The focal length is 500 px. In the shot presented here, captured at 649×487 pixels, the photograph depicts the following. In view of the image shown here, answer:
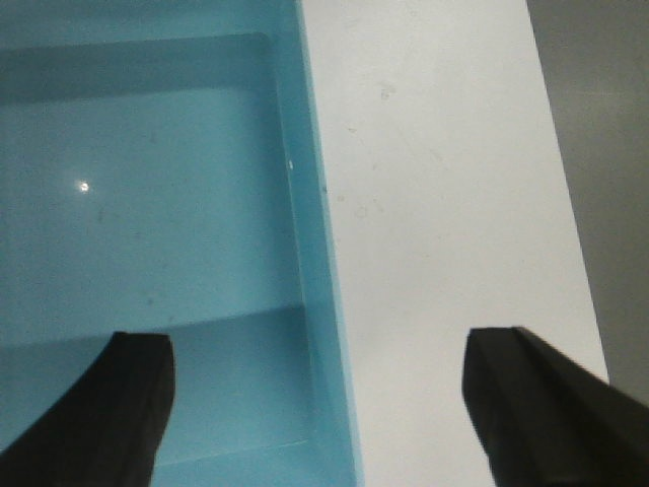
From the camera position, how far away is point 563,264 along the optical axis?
36.3 cm

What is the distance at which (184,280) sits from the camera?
1.041ft

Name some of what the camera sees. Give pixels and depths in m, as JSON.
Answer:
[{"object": "turquoise box", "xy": [152, 193], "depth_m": 0.323}]

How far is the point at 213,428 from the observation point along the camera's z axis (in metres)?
0.311

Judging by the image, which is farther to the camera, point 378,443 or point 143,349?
point 378,443

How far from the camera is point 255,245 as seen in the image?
1.074ft

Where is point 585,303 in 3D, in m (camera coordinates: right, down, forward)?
(0.187, 0.054, 0.360)

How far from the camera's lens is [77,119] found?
1.050ft

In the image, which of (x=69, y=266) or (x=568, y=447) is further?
(x=69, y=266)

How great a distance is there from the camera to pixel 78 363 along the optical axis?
30.2cm

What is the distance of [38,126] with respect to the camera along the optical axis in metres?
0.315

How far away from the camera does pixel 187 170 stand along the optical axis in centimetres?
32.8

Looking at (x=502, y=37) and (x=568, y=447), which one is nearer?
(x=568, y=447)

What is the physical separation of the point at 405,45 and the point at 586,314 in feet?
0.772

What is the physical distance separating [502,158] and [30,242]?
0.321 meters

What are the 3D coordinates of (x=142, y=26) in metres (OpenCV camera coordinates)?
(-0.121, -0.135, 0.339)

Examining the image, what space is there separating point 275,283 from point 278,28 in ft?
0.585

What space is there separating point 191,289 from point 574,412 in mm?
265
